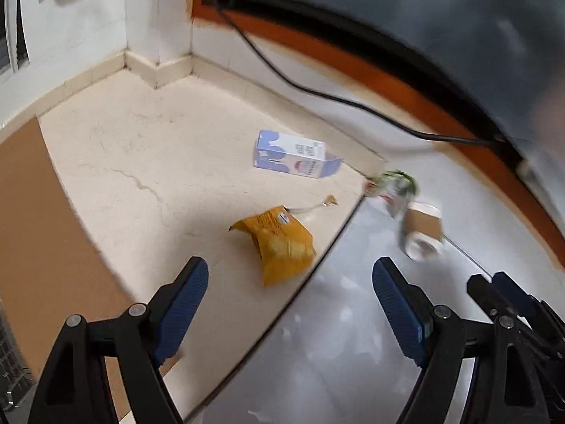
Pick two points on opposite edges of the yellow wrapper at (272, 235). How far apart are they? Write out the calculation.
True size ≈ 6.7 cm
Endpoints: (259, 213), (297, 276)
Size in the image = √((297 - 259)² + (276 - 213)²) = 74 px
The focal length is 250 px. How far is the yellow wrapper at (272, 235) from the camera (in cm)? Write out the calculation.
Depth = focal length · true size / size in the image = 250 · 6.7 / 74 = 22.6 cm
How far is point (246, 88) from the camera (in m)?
0.374
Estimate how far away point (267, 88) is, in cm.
35.3
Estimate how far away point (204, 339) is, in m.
0.179
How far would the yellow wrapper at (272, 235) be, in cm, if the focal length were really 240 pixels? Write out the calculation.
Depth = focal length · true size / size in the image = 240 · 6.7 / 74 = 21.7 cm
